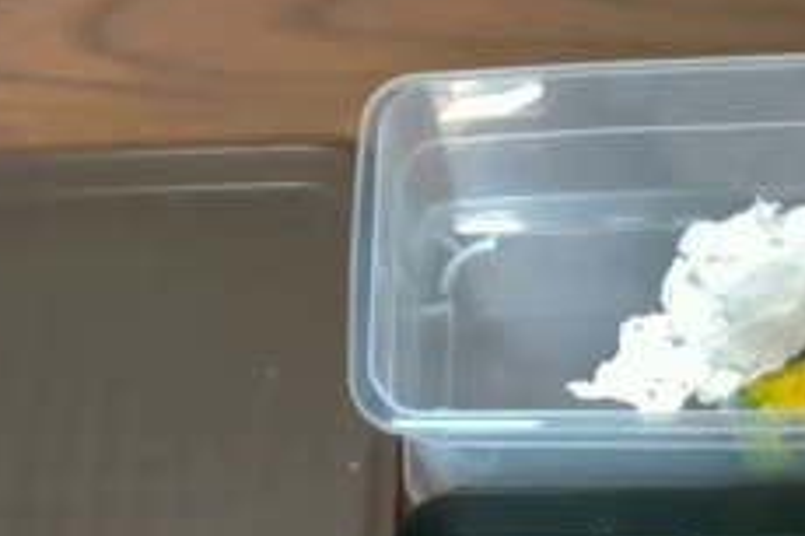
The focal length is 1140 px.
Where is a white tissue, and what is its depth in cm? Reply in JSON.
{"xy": [785, 285], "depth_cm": 43.8}
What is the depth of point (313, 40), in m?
0.53
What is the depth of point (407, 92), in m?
0.39
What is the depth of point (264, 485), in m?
0.46
